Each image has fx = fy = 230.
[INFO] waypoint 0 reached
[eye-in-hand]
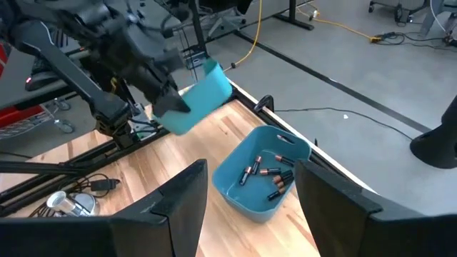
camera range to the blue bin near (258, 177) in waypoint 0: 55.7 cm
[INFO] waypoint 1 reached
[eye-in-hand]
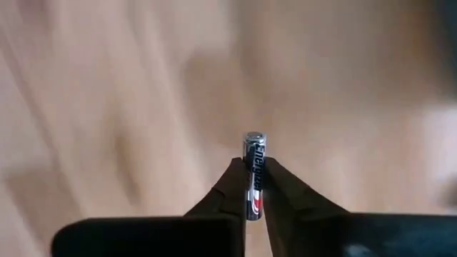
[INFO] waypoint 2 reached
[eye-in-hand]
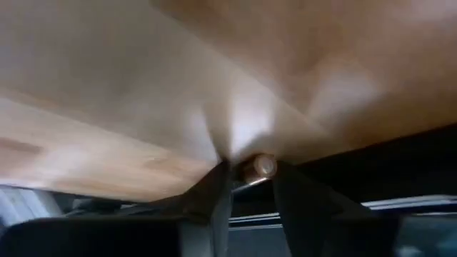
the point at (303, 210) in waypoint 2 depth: 7.1 cm
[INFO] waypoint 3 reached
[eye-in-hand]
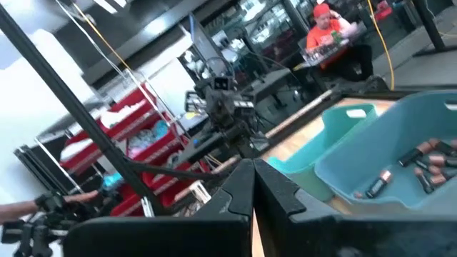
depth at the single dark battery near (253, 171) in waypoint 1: 9.7 cm
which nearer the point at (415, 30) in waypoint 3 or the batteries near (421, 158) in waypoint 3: the batteries near (421, 158) in waypoint 3
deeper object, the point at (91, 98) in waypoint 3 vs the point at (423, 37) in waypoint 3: the point at (423, 37) in waypoint 3
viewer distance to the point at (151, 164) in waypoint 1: 16.1 cm
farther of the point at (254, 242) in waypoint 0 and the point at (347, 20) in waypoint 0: the point at (347, 20) in waypoint 0
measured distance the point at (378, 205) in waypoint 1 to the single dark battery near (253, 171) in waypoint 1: 13.3 cm
